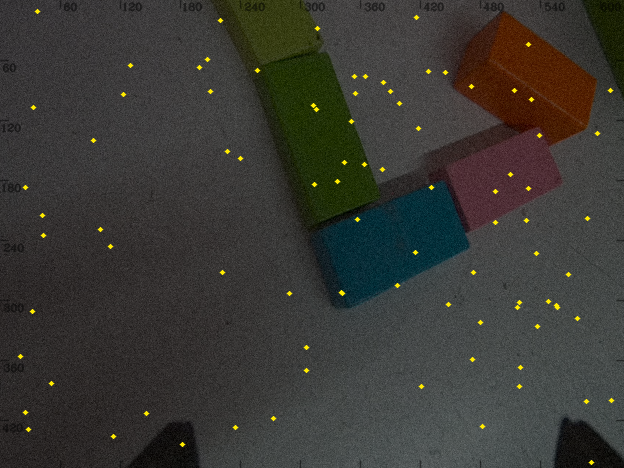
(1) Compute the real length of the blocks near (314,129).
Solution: 61 mm.
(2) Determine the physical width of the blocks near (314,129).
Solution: 31 mm.
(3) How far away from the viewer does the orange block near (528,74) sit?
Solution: 223 mm.
